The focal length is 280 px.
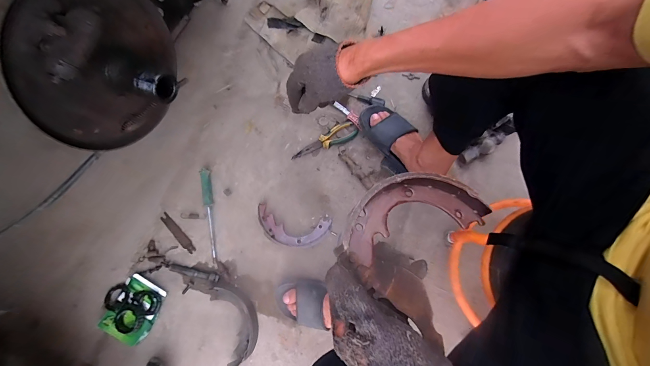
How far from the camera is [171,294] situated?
73.1 centimetres

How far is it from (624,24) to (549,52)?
52mm

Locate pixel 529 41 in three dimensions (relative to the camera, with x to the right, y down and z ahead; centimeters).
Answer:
(20.7, -14.3, 28.4)

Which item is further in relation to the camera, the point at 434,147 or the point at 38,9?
the point at 434,147

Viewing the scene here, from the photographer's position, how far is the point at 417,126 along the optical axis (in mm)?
803

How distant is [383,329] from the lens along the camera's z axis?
0.767ft

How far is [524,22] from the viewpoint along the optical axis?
27.7 cm

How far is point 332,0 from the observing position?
0.785 metres

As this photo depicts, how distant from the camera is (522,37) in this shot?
11.20 inches

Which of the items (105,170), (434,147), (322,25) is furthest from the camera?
(322,25)

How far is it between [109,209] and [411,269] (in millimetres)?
788

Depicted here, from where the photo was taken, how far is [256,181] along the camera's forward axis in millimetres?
773

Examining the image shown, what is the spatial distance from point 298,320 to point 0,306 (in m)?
0.732

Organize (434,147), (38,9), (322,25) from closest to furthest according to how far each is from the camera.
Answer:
(38,9) < (434,147) < (322,25)

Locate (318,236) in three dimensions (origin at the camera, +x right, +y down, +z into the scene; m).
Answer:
(-0.017, 0.138, 0.721)

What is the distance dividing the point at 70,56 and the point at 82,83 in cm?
6.4

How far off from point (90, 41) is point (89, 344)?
780mm

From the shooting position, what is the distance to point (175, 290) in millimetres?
732

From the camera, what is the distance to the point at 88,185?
0.709 meters

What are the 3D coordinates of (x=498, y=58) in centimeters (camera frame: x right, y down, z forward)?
(19.3, -13.8, 31.1)

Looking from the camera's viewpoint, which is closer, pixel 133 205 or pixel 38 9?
pixel 38 9

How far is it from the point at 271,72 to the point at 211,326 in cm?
71.7

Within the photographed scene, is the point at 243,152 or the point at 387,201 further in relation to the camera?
the point at 243,152
